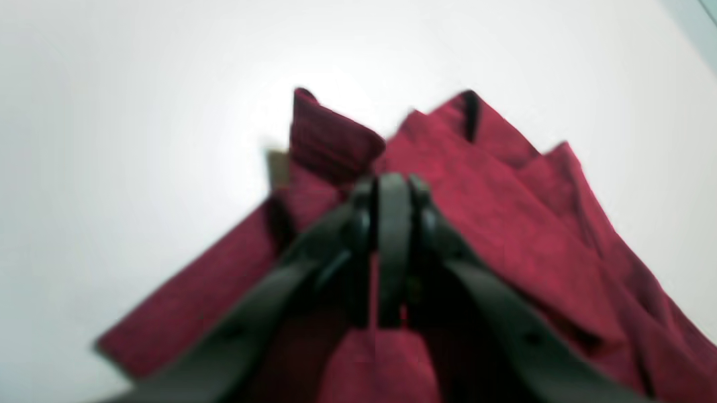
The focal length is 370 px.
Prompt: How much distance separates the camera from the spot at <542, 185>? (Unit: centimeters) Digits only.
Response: 22.0

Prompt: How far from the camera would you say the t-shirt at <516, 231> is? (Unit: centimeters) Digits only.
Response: 20.1

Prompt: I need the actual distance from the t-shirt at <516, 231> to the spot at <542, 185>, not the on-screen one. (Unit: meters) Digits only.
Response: 0.041

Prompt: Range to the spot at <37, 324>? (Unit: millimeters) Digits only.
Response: 129

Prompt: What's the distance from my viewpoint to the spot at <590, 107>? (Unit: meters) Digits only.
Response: 0.249

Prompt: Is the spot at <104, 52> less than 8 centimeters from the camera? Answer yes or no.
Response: No.

